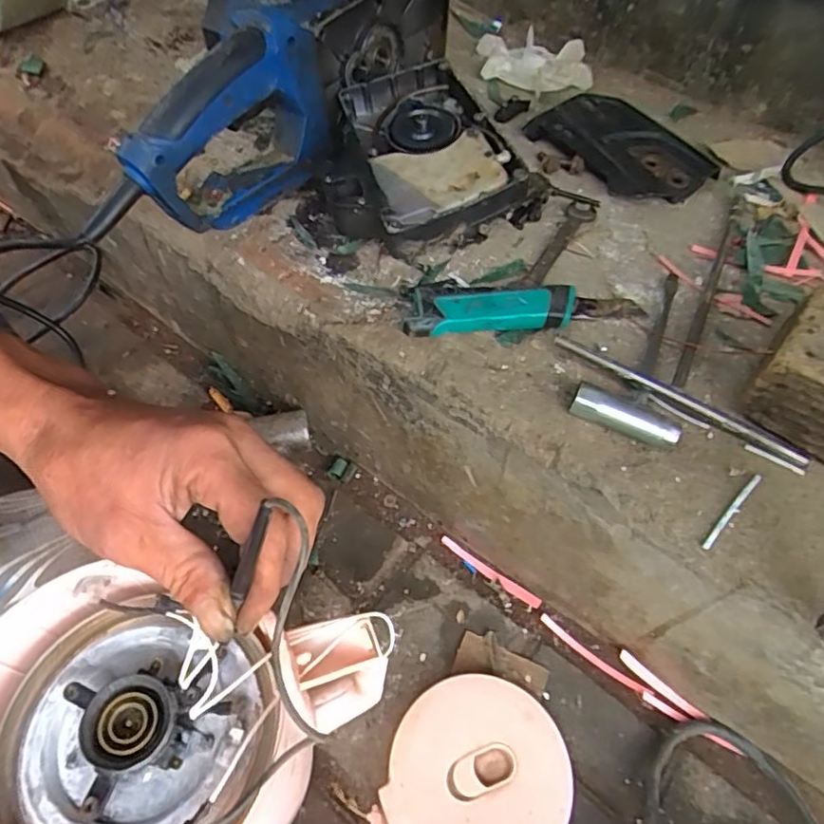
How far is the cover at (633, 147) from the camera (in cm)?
58.2
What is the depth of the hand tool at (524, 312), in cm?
44.2
